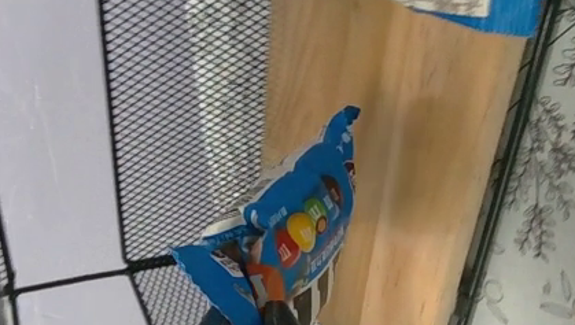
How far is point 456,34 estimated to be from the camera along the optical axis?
0.188 m

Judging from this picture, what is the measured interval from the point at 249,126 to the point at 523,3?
0.246m

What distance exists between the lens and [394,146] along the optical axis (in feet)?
0.724

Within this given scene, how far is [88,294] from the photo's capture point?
0.327m

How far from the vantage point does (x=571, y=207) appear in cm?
17.4

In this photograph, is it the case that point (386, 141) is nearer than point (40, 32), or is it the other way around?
point (386, 141)

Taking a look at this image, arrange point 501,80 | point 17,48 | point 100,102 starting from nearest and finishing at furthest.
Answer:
point 501,80 → point 17,48 → point 100,102

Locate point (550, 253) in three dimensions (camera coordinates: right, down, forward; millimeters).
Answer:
(81, 28, 182)

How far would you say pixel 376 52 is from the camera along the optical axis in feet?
0.737

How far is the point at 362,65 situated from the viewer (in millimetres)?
232

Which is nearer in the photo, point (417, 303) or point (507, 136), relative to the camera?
point (507, 136)

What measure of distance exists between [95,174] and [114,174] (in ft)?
0.033

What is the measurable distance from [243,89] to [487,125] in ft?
0.724

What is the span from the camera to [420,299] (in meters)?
0.218

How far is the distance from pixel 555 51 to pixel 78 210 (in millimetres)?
234

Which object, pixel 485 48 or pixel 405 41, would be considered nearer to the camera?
pixel 485 48

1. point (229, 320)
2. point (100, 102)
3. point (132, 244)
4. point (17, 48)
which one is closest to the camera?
point (229, 320)

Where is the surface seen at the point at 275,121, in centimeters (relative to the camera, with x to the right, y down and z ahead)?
(-0.7, -2.0, 30.7)

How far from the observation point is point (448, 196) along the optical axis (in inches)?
7.84

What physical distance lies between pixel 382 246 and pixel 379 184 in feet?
0.082

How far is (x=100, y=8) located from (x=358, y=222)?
0.497 ft

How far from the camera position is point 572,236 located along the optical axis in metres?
0.174

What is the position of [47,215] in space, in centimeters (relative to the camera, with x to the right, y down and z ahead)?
(-12.3, 2.8, 29.6)
